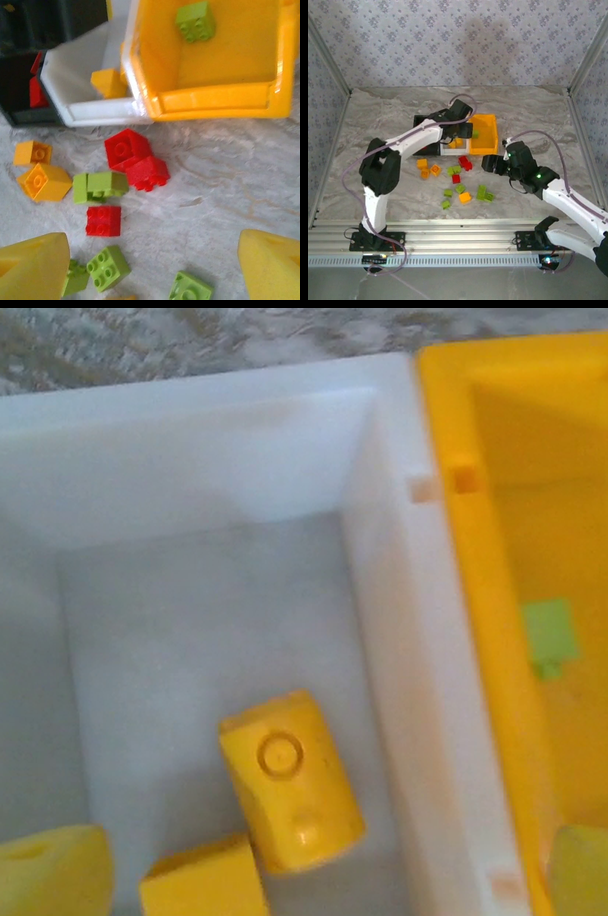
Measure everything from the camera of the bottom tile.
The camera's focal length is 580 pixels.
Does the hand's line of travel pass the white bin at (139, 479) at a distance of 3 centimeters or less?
no
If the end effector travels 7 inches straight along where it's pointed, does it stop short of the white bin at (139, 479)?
no
